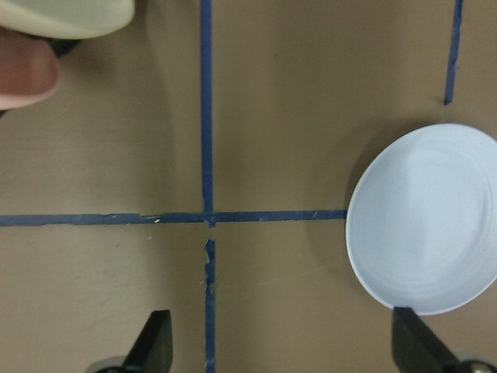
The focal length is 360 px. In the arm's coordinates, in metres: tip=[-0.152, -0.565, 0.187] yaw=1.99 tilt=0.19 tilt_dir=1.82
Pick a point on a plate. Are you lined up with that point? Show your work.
Plate: at (422, 229)
Spot straight below the gripper: (228, 219)
Error right in the image ≈ 0.209 m
Error up in the image ≈ -0.024 m
Image right, in the arm's axes = (cos(yaw), sin(yaw)) = (cos(1.99), sin(1.99)) = (-0.407, 0.913)
Image up, in the arm's axes = (-sin(yaw), cos(yaw)) = (-0.913, -0.407)
Move = error right × image right + error up × image up = 0.209 × (-0.407, 0.913) + (-0.024) × (-0.913, -0.407) = (-0.063, 0.201) m
Goal = tip + move = (-0.152, -0.565) + (-0.063, 0.201) = (-0.215, -0.364) m
Distance to move = √((-0.063)² + 0.201²) = 0.211 m
Lined up (within 0.02 m)? 0.211 ≥ 0.02, so no
